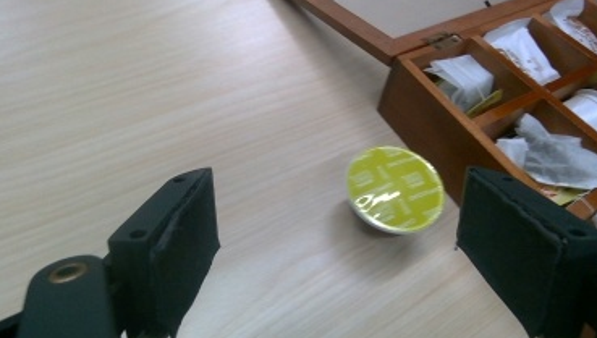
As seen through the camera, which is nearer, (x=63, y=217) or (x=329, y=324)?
(x=329, y=324)

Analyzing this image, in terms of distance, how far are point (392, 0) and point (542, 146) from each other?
21.7 centimetres

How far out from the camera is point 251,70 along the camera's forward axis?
0.278 m

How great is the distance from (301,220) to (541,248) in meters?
0.151

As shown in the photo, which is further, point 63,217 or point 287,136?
point 287,136

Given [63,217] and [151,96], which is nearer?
[63,217]

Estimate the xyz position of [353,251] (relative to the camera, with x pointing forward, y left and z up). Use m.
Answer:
(0.203, -0.032, -0.048)

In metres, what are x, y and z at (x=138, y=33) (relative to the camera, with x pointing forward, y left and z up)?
(0.293, 0.134, 0.114)

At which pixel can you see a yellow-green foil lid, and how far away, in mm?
[395, 190], 190 mm

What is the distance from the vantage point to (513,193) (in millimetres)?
79

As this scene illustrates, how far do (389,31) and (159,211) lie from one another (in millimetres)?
295

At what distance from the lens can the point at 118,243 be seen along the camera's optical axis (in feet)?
0.214

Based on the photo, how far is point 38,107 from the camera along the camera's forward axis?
243 mm

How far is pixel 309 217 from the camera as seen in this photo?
0.212 m

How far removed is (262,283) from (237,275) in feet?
0.048

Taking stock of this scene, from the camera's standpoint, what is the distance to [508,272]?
0.076 m

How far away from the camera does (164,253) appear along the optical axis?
69 millimetres

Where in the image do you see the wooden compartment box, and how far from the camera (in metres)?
(413,101), 0.222 metres

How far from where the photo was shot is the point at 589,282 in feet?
0.208
